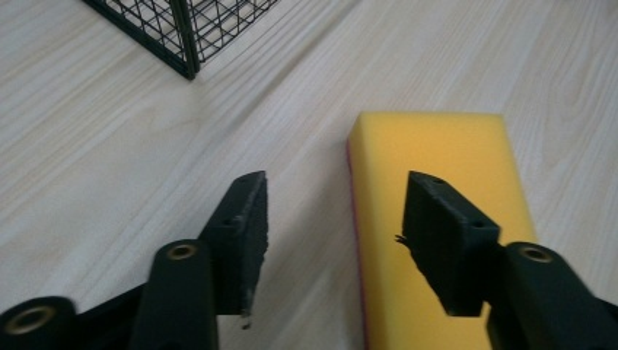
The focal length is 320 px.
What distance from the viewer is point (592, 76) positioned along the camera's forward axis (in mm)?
211

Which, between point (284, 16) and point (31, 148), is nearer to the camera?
point (31, 148)

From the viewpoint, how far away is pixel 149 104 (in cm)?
15.7

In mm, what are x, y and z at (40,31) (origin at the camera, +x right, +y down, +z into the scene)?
(-138, -74, 161)

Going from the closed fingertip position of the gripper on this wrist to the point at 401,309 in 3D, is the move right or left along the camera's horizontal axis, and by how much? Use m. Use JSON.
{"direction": "right", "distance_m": 0.024}

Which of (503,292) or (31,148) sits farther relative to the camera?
(31,148)

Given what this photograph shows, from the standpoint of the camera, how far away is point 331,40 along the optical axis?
187mm

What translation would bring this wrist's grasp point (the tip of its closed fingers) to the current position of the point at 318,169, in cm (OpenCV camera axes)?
(-0.5, -0.9, 4.6)

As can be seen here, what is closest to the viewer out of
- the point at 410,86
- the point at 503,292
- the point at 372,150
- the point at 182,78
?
the point at 503,292

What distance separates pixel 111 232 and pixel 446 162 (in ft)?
0.48

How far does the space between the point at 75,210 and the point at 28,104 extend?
0.06 metres

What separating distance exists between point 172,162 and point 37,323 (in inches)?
4.10

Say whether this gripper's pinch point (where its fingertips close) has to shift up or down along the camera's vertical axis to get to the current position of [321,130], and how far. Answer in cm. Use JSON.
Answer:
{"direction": "up", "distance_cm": 3.0}

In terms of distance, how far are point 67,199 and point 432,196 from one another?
0.483ft

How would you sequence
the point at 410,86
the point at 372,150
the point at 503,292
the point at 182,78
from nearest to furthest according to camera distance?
the point at 503,292, the point at 372,150, the point at 182,78, the point at 410,86

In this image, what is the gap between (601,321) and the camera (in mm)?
49

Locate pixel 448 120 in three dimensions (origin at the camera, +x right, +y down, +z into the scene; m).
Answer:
(0.064, -0.025, 0.144)

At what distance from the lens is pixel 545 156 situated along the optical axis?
0.600 ft

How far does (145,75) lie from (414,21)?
0.545 ft

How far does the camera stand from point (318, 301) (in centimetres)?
13.8

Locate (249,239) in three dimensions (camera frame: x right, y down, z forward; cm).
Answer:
(-1.4, 1.6, 7.7)

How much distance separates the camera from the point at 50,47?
15.9cm

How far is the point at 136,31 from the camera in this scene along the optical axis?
16.7 cm

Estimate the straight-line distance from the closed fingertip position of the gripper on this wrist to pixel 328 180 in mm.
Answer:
45

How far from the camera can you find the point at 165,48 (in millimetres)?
166
